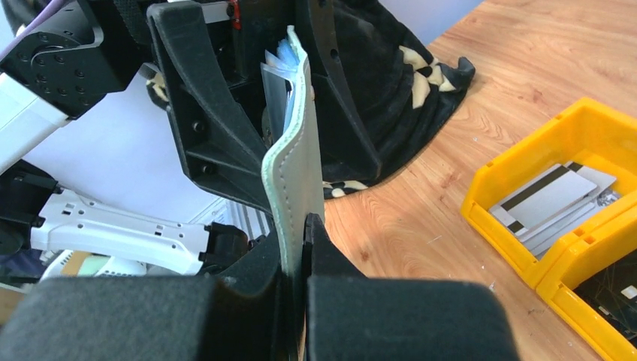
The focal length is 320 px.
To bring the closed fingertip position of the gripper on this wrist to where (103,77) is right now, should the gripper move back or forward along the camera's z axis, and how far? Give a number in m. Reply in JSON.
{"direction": "forward", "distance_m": 0.080}

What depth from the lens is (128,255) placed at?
0.413 m

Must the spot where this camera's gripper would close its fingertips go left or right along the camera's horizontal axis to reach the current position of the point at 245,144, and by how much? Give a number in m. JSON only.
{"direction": "left", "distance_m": 0.028}

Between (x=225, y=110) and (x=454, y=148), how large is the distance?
44.1 centimetres

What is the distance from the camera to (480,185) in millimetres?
378

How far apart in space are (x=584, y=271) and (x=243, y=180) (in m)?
0.327

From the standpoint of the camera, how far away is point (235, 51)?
0.552 feet

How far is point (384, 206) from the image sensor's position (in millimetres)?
519

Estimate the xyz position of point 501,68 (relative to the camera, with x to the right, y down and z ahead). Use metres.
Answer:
(0.316, -0.187, 0.545)

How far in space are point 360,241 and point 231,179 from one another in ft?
1.139

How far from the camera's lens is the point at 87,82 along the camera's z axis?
0.232m

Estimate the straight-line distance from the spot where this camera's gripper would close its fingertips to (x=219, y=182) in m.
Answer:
0.071

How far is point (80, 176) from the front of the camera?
662 mm

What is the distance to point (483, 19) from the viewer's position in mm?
641

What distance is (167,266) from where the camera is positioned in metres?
0.435

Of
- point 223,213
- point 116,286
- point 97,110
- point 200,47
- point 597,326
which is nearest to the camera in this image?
point 116,286

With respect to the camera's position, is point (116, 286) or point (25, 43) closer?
point (116, 286)

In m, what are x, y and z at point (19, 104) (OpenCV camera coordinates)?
(-0.226, -0.057, 0.245)

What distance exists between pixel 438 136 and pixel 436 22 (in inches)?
12.61

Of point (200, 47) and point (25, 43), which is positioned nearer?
point (200, 47)

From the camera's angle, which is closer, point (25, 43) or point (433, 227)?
point (25, 43)

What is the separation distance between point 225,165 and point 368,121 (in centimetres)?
36.0

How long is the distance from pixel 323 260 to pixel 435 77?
54.8 centimetres

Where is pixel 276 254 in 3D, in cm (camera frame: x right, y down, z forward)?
(-1.1, 2.2, 9.4)

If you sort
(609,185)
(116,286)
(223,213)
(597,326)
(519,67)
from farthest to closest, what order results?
1. (223,213)
2. (519,67)
3. (609,185)
4. (597,326)
5. (116,286)

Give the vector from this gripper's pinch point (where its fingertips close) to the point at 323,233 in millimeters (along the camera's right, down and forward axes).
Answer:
(9, 0, -34)

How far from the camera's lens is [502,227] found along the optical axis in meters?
0.357
